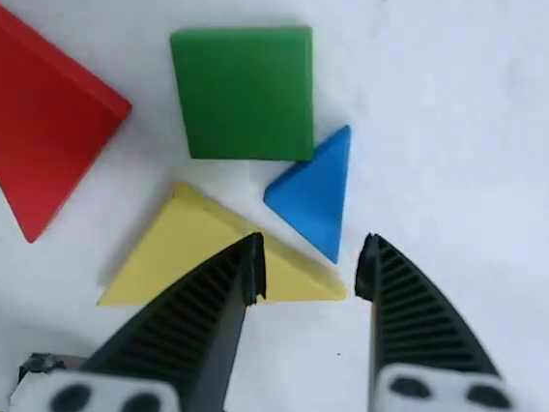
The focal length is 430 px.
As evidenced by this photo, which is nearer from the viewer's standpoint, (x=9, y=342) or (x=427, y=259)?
(x=427, y=259)

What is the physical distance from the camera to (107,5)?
12.0 cm

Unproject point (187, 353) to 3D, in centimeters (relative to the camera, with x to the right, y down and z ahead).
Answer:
(-1.7, 2.9, 8.8)

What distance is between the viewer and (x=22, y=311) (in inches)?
7.95

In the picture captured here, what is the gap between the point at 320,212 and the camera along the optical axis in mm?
133

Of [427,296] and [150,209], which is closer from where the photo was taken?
[427,296]

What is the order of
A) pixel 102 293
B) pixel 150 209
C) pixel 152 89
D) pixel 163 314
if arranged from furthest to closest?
pixel 102 293, pixel 150 209, pixel 152 89, pixel 163 314

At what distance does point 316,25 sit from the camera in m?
0.113

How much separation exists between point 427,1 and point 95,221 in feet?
0.433

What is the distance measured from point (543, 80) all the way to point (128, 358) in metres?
0.118

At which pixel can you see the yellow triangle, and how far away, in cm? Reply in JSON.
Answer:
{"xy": [198, 250], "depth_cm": 14.9}

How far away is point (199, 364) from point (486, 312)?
11.2 centimetres

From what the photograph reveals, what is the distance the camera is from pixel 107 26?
0.405 feet

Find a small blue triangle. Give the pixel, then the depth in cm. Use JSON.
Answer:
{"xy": [314, 192], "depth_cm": 13.0}

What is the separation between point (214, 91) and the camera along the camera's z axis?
116 millimetres

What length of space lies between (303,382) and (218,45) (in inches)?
5.77

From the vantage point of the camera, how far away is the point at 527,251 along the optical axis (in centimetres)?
13.7

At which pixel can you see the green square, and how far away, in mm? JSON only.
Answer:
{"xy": [244, 92], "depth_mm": 115}

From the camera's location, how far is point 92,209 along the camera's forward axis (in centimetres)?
16.1

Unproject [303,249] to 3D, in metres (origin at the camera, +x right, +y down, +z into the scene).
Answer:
(0.010, 0.015, 0.153)
